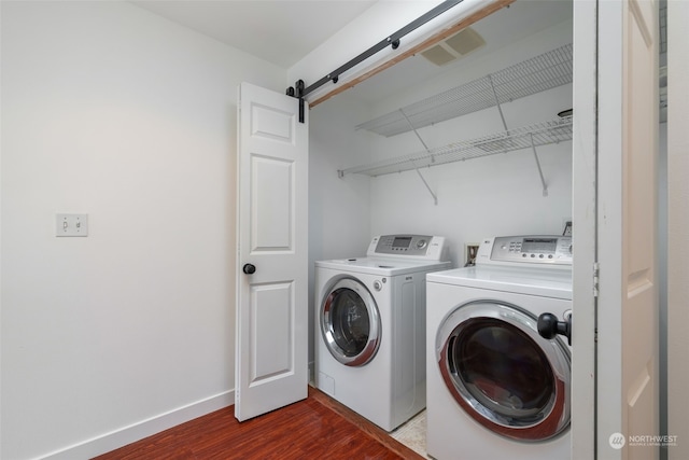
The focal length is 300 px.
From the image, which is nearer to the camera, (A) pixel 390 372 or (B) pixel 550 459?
(B) pixel 550 459

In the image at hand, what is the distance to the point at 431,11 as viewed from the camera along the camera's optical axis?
1310 millimetres

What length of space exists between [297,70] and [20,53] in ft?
4.69

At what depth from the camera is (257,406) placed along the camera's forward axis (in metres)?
1.85

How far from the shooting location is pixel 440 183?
7.67 feet

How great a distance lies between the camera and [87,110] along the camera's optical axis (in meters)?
1.52

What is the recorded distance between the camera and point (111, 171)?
158 cm

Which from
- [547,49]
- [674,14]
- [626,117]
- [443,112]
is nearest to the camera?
[626,117]

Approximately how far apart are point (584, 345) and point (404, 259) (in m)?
1.61

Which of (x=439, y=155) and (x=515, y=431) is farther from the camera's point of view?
(x=439, y=155)

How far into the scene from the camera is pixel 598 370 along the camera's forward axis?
561 millimetres

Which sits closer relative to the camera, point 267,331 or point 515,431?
point 515,431

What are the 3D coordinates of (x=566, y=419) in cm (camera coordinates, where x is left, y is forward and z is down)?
(-79, 107, 67)

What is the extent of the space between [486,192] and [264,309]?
5.52 ft

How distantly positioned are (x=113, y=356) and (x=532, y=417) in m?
1.99

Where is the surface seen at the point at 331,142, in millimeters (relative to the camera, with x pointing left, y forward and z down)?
(116, 2594, -749)

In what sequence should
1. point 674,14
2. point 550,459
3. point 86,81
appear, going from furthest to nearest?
1. point 86,81
2. point 550,459
3. point 674,14

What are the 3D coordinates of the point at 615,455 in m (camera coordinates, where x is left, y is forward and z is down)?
(-0.48, 0.54, 0.40)

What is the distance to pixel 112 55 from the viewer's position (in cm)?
159

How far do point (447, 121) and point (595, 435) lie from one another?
2.16m

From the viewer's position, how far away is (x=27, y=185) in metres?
1.38

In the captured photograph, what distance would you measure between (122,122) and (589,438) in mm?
2178

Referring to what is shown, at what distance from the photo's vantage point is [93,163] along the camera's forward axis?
153 cm
